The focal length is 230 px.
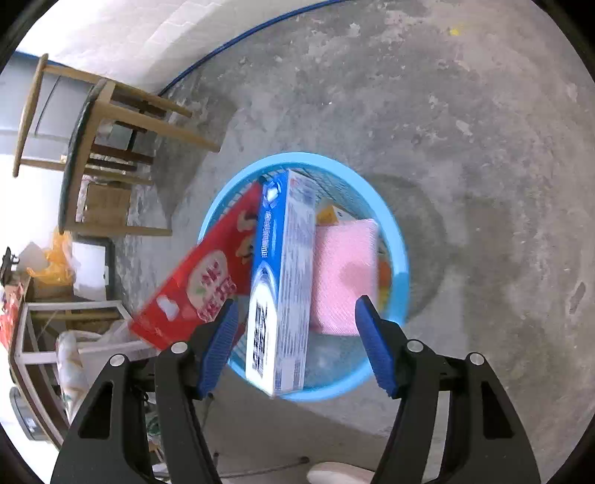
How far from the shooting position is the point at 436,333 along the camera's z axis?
304 millimetres

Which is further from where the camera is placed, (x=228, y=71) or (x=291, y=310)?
(x=228, y=71)

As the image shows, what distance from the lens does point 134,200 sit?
0.977 m

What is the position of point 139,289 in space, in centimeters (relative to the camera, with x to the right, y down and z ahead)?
(-73.9, 20.8, 89.2)

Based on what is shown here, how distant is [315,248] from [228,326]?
0.126 metres

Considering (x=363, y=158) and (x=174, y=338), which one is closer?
(x=174, y=338)

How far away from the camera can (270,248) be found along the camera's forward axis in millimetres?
194

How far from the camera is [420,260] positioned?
32.7 cm

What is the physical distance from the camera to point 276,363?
0.165 meters

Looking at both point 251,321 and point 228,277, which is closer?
point 251,321

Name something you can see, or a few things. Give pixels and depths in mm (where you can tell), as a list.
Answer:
- blue toothpaste box (283,283): 181 mm
- blue basket (398,238): 149 mm
- red box (208,276): 195 mm
- chair (97,123)
- pink cloth (346,272): 197 mm

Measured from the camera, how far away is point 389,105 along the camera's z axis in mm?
352

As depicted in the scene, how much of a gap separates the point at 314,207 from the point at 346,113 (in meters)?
0.312

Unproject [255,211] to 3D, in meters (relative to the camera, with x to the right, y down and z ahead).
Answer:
(-0.040, -0.034, 0.227)

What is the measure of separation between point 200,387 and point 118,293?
155.5 cm

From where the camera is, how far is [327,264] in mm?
204

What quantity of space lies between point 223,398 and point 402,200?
71.5cm

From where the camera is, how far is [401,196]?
0.347 metres
